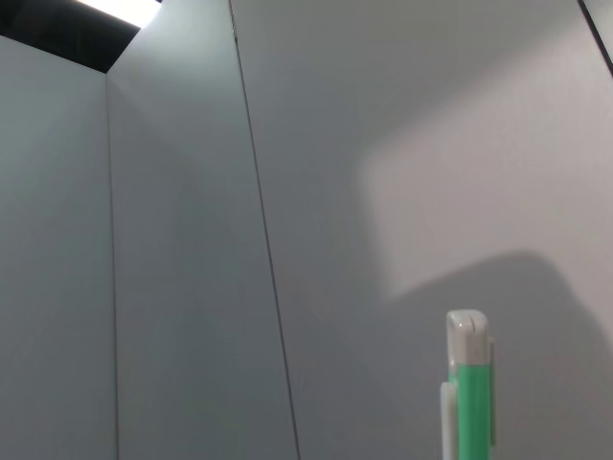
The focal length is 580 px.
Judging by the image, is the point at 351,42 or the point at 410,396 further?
the point at 351,42

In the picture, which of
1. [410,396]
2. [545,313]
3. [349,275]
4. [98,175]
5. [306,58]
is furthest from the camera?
[98,175]

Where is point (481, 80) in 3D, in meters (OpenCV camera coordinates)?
(0.146, -0.132, 0.509)

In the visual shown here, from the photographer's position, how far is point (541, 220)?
0.45 meters

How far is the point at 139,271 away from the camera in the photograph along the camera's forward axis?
0.94m

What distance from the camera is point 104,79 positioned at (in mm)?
1126

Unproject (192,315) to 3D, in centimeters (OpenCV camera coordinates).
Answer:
(-16.8, 11.8, 81.1)

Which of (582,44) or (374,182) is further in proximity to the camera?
(374,182)

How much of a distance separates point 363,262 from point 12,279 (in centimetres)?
58.6

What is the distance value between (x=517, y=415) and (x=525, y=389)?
0.070ft

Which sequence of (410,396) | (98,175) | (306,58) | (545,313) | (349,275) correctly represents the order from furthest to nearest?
(98,175) > (306,58) > (349,275) > (410,396) > (545,313)

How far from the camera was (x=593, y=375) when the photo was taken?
414 millimetres

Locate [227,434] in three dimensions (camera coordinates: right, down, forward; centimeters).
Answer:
(-10.4, 24.8, 71.1)

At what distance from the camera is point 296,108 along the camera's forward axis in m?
0.69

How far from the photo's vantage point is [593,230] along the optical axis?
0.42 meters

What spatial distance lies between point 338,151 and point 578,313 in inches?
11.86

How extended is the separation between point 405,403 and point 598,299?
195 millimetres

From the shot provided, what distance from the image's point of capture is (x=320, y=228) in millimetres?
639

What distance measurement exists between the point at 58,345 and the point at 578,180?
77.8 cm

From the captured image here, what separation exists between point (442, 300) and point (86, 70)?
0.88 m

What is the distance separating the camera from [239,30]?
0.80m

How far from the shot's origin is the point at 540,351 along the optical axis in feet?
1.45

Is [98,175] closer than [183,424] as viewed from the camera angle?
No
